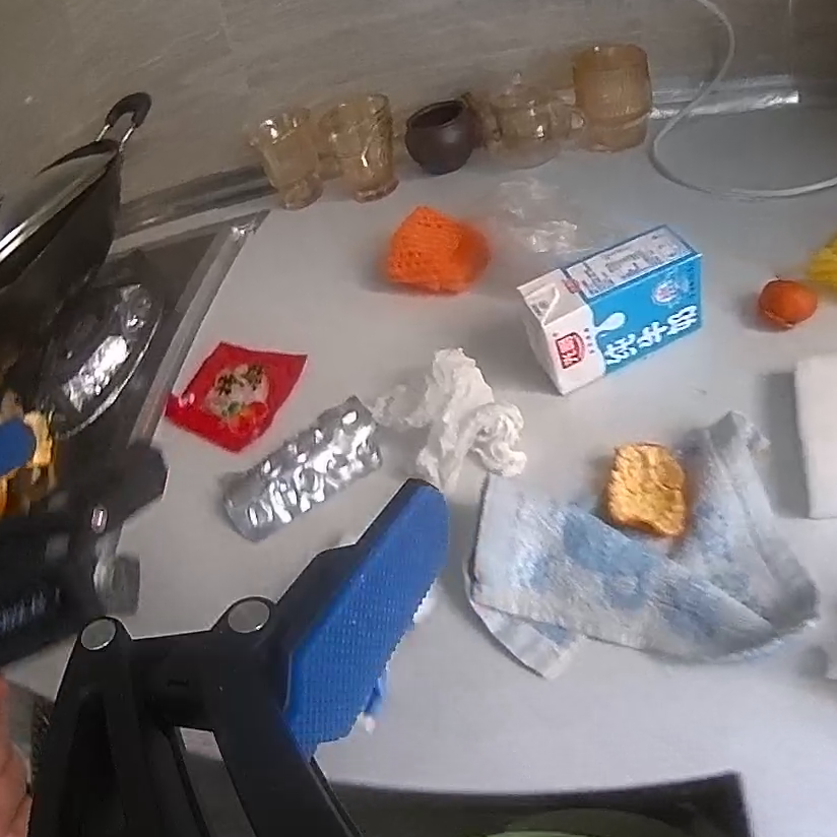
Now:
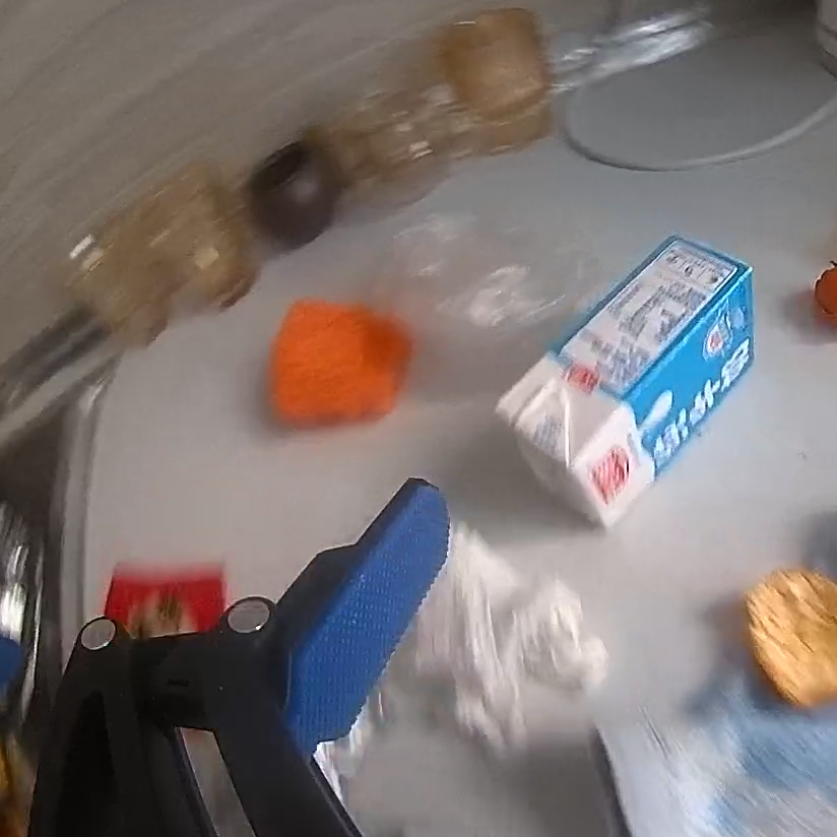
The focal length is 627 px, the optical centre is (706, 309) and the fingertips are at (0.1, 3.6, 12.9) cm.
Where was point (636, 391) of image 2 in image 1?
[597, 300]
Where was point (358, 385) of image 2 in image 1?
[443, 269]
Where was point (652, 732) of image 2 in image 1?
[519, 491]
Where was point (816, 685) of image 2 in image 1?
[635, 517]
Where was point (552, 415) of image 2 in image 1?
[544, 300]
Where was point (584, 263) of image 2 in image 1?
[615, 234]
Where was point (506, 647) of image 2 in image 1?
[465, 428]
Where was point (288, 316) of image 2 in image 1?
[411, 215]
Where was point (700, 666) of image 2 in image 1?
[576, 487]
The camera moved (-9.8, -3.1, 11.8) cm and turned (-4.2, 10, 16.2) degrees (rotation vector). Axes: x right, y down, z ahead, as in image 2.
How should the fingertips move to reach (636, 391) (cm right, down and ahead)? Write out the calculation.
Match in image 1: (597, 300)
Lens distortion: small
Without the rotation = (597, 300) rotated by (4.2, -10, -16.2) degrees = (476, 301)
Parallax in x = 476 - 636 = -160 px
Pixels from centre = 476 - 706 = -230 px
Depth = (focal length * move right - pixels from centre * move ahead) / parallax = (627 * (-9.8) - (-230) * 11.8) / (-160) = (-6144.6 - (-2714)) / (-160) = -3430.6 / (-160) = 21.4 cm
Right of the camera = (x - centre x) * depth / focal length = (636 - 706) * 21.4 / 627 = -2.4 cm
Down from the camera = (y - centre y) * depth / focal length = (391 - 309) * 21.4 / 627 = 2.8 cm
From the fingertips = (right, down, depth) - fingertips = (-2.4, 2.8, 21.4) - (0.1, 3.6, 12.9) = (-2.5, -0.8, 8.5) cm
Would the fingertips close on that exact spot? no
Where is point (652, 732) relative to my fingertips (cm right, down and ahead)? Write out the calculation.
Match in image 1: (519, 491)
Lens distortion: too large to triangulate
Depth by eye ~ 15.6 cm
Right of the camera ~ -1.6 cm
Down from the camera ~ 12.7 cm
From the fingertips = (right, down, depth) - fingertips = (-1.6, 12.7, 15.6) - (0.1, 3.6, 12.9) = (-1.7, 9.1, 2.7) cm
Would the fingertips close on that exact spot? no
